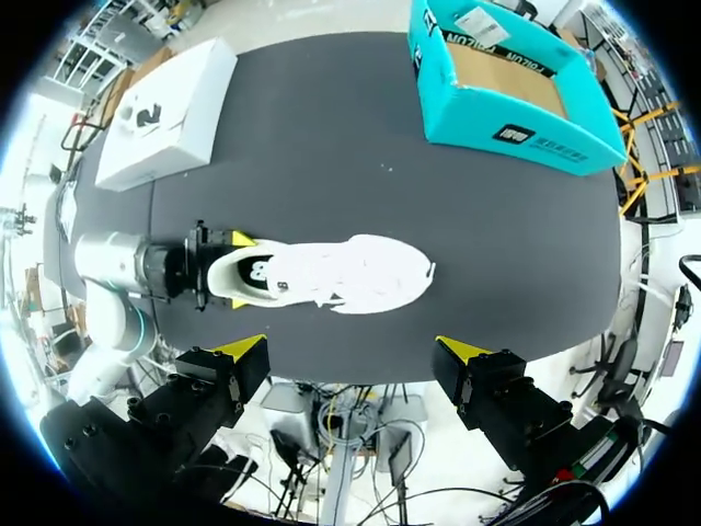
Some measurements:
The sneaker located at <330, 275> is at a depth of 10 in.
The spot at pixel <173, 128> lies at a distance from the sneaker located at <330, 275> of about 14 in.
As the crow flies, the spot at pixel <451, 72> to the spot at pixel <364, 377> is 18 in.
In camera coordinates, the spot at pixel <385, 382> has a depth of 14 in.
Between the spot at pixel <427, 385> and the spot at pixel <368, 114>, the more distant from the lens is the spot at pixel <427, 385>.
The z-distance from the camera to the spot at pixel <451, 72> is 7 in.
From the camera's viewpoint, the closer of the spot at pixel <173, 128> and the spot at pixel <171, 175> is the spot at pixel <173, 128>.
